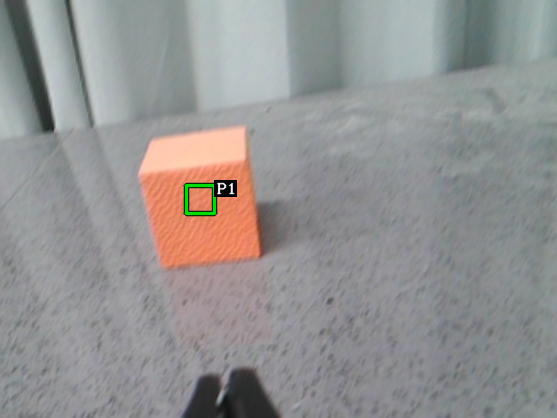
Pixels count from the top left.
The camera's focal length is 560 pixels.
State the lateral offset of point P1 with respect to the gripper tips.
Left by 0.7 inches.
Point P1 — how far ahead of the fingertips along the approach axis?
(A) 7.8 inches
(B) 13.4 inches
A
